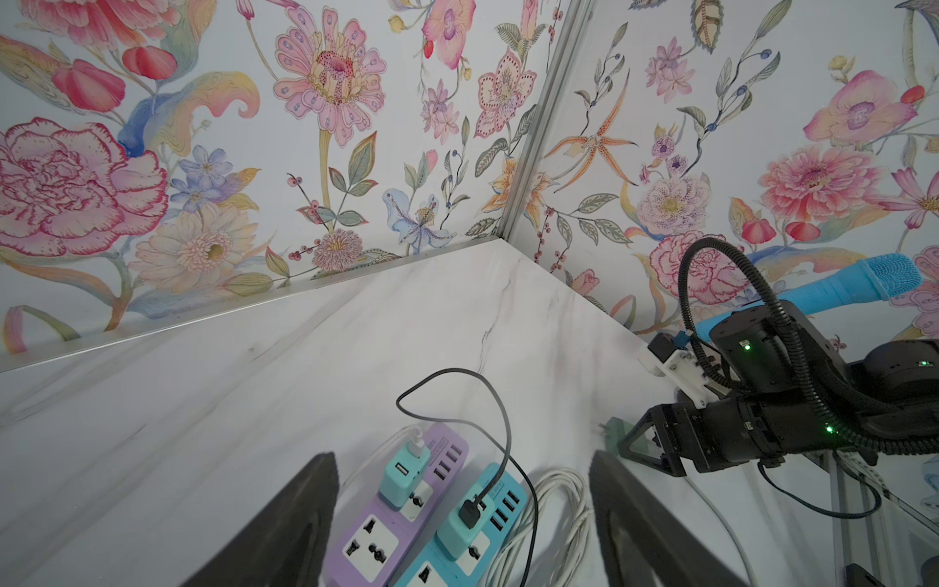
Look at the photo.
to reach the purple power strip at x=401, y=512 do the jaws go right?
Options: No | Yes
No

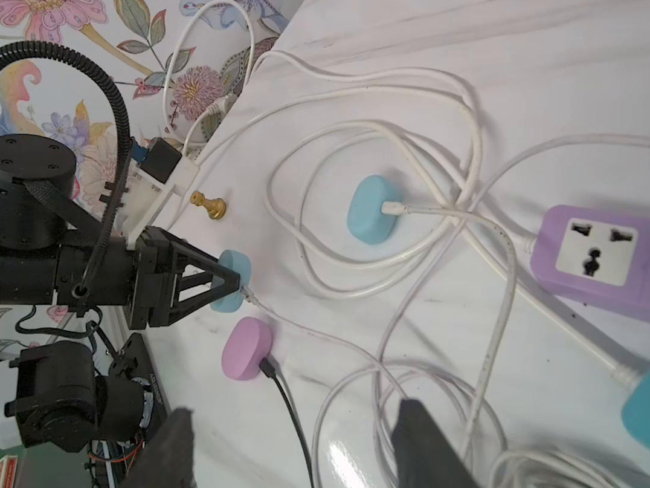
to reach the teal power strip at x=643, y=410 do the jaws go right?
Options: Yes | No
Yes

